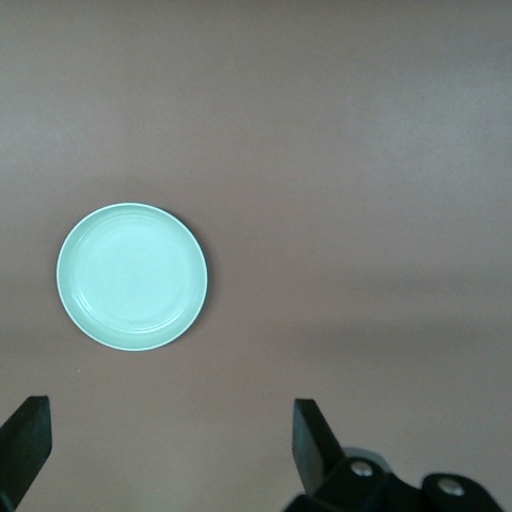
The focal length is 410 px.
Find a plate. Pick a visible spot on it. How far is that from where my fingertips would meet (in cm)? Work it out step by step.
Where the fingertips would meet: at (176, 407), depth ≈ 16.4 cm
Plate: at (130, 269), depth ≈ 55.9 cm
Ahead = object depth − fingertip depth = 55.9 − 16.4 = 39.5 cm
Right of the fingertips ≈ -8.7 cm
Down from the fingertips ≈ -4.4 cm
Total distance = √(ahead² + right² + down²) = √(39.5² + (-8.7)² + (-4.4)²) = 40.7 cm
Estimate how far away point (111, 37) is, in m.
0.516
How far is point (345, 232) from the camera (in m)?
0.545
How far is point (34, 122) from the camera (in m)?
0.537
